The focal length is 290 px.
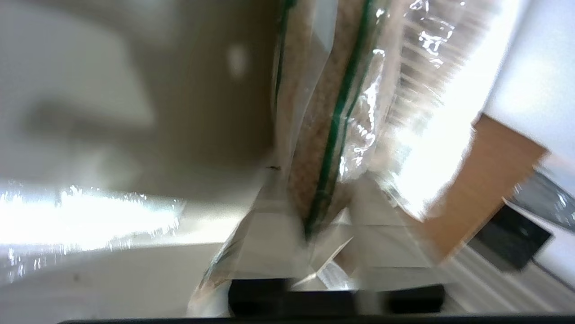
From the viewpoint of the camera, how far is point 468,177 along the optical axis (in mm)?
641

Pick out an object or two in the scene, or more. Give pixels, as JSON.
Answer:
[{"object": "packet", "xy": [324, 135]}]
